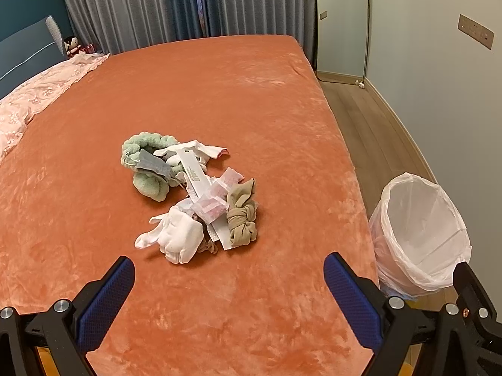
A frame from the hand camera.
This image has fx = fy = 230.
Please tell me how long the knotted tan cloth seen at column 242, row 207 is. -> That's around 10.0 cm.
